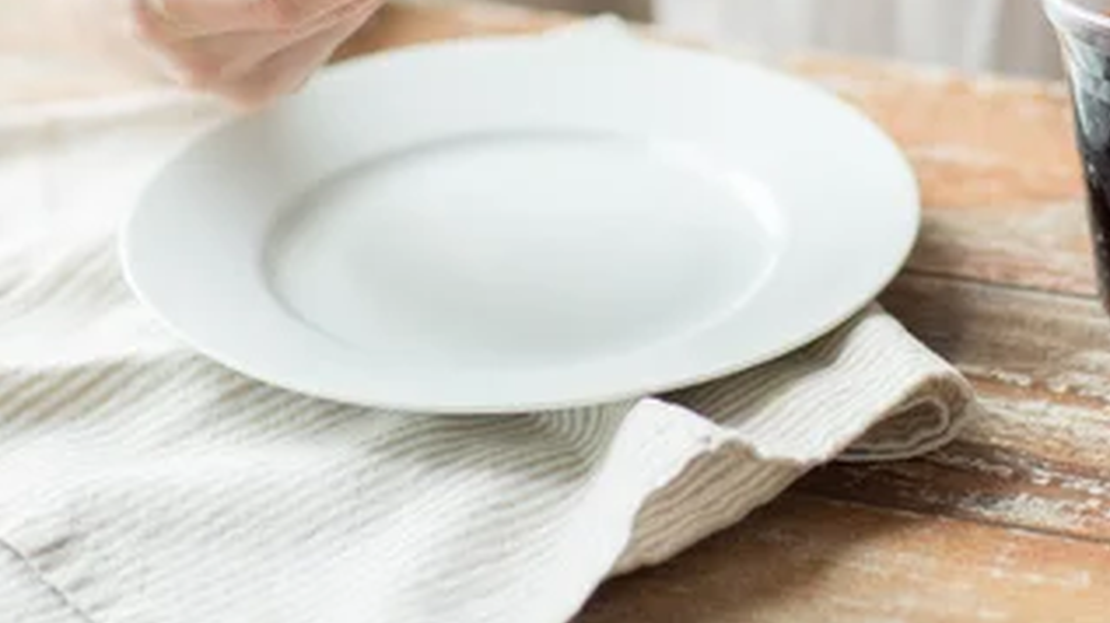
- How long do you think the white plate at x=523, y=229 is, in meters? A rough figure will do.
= 0.23
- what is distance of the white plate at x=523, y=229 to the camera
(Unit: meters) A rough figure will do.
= 1.09
